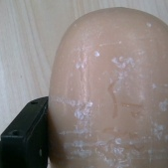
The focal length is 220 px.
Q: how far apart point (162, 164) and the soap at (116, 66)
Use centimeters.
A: Straight line: 3.7 centimetres.
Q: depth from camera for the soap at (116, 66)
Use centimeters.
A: I'd say 7.0 centimetres.
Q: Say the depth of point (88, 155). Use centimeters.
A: It's 7.0 centimetres away.
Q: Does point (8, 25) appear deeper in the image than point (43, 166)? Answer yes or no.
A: Yes.
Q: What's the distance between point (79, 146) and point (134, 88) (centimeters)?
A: approx 2.7 centimetres
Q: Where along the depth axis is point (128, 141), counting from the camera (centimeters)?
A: Depth: 6.8 centimetres.
